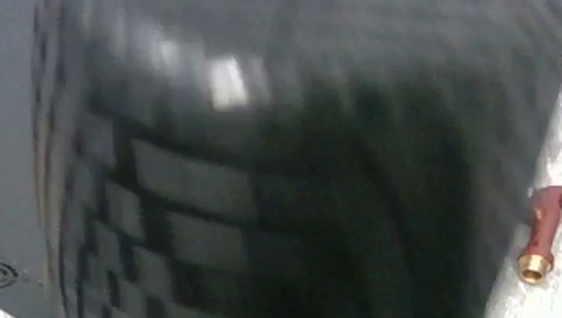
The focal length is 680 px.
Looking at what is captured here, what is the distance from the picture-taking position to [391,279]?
0.255ft

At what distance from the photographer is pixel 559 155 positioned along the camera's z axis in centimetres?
68.0

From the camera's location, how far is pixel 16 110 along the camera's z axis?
0.421 metres

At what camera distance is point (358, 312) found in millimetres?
78
